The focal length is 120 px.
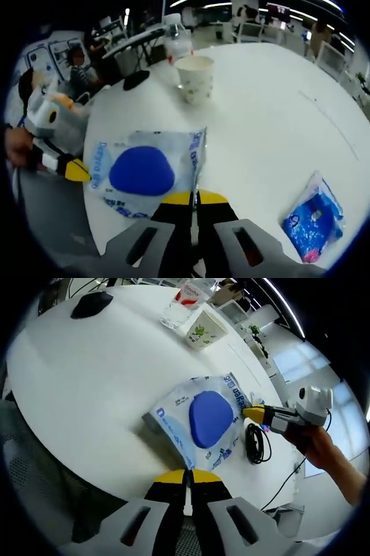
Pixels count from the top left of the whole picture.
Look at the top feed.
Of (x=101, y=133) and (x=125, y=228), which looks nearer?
(x=125, y=228)

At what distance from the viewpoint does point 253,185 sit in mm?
134

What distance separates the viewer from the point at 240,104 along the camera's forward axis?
219 mm

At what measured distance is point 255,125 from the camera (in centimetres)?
18.7

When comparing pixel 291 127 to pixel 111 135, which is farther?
pixel 111 135

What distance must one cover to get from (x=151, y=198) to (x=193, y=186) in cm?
5.7

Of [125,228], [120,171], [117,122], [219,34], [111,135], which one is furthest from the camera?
[219,34]

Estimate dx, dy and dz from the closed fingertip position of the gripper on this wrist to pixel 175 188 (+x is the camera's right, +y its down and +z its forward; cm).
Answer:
(-3.1, 1.0, 1.6)

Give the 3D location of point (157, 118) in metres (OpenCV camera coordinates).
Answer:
(-0.065, -0.035, 0.231)

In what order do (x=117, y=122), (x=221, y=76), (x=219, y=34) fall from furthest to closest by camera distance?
(x=219, y=34)
(x=221, y=76)
(x=117, y=122)

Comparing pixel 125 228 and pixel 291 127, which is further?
pixel 291 127

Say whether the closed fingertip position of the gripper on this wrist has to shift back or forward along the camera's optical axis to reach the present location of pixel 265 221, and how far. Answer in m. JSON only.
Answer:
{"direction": "back", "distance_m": 0.026}

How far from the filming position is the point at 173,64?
0.223m

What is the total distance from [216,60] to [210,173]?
390 millimetres

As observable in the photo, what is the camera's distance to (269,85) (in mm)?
247

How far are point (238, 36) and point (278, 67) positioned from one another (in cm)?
191.0

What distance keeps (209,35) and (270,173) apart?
15.351 ft

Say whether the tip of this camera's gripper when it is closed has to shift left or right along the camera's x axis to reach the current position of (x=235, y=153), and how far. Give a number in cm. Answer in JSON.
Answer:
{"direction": "right", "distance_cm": 5.1}

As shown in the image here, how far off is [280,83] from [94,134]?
51.4 cm

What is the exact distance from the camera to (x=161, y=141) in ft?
0.603

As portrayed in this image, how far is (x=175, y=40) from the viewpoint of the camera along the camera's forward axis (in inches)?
7.21

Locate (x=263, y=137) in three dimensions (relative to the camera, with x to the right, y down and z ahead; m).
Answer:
(0.115, 0.003, 0.171)

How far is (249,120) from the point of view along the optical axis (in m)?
0.194

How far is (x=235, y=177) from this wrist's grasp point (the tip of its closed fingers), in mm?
49

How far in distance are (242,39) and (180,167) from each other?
2357mm

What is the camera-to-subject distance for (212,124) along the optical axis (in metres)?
0.201

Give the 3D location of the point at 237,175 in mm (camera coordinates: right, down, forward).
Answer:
(60, 52, 146)
